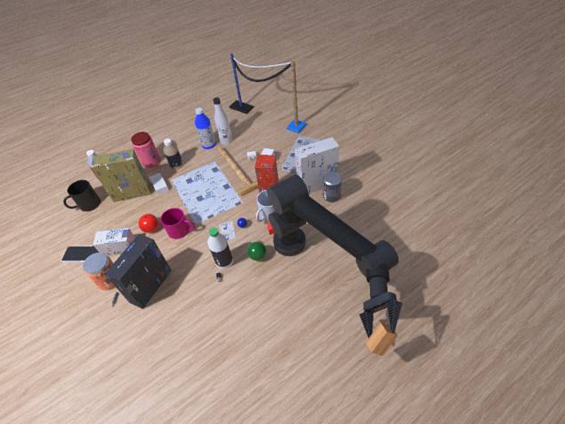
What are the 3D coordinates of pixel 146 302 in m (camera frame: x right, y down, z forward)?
(-0.462, 0.309, 1.324)

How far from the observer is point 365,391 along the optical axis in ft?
3.582

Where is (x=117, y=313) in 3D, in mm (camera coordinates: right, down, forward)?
(-556, 342, 1314)

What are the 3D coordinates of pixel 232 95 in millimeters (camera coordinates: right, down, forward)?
(-269, -630, 2082)

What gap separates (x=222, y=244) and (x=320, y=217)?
1.163 ft

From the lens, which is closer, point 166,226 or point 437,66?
point 166,226

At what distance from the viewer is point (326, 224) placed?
116.8cm

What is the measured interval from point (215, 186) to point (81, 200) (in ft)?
1.738

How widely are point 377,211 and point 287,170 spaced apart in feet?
1.431

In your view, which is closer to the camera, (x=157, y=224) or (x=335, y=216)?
(x=335, y=216)

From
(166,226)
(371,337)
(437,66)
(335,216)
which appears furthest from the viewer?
(437,66)

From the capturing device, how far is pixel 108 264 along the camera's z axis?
4.315 ft

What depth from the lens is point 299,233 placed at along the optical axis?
4.665ft

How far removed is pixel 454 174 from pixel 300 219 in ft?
2.491

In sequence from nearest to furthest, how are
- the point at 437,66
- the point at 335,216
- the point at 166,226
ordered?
the point at 335,216 < the point at 166,226 < the point at 437,66

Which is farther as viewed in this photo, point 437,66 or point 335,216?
point 437,66

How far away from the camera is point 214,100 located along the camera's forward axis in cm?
166.5

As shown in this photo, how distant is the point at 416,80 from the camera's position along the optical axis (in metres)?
2.055

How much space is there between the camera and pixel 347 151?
1738 millimetres

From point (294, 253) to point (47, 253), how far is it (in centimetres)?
95.0

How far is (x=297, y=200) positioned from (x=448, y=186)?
2.476ft

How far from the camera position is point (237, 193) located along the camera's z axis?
5.317ft

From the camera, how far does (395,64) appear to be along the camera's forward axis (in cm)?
217.5
